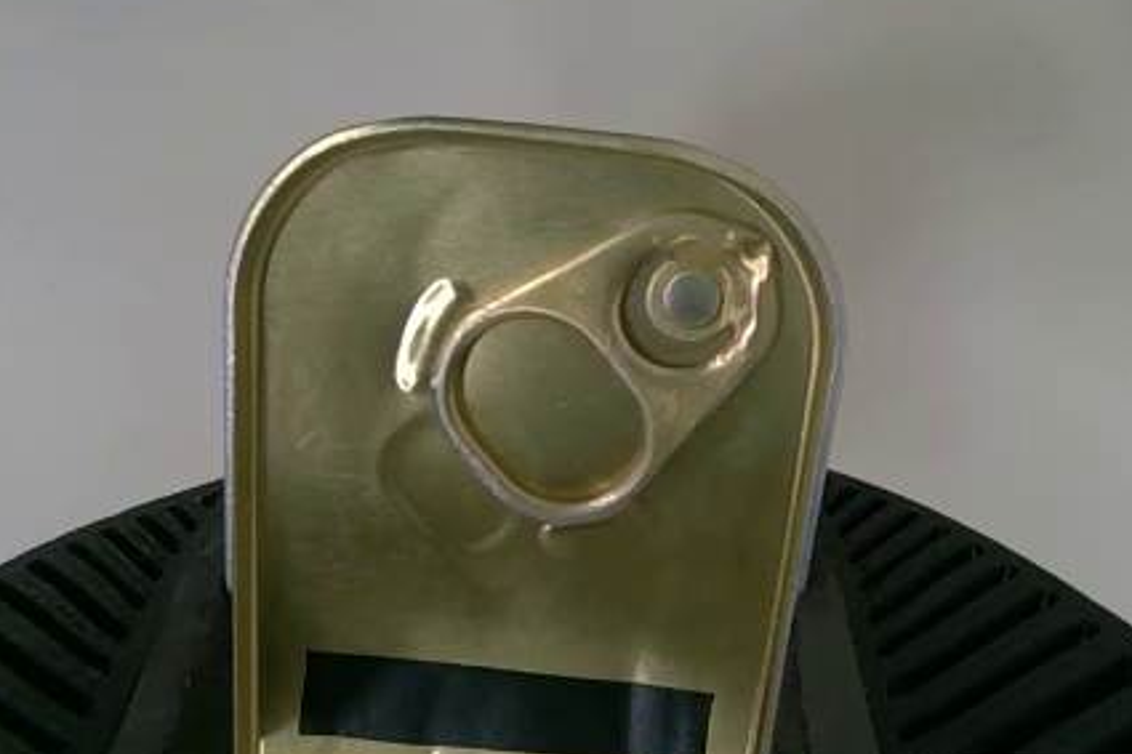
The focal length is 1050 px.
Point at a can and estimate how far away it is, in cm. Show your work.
Location: (531, 358)
Endpoints: (230, 561), (789, 617)
Span in pixels = sqrt((789 - 230)^2 + (617 - 561)^2) = 562 px
True span ≈ 5.2 cm
Depth = focal length * true span / span in pixels = 1050 * 5.2 / 562 = 9.7 cm
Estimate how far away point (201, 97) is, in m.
0.219
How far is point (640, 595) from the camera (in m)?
0.097
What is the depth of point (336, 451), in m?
0.096
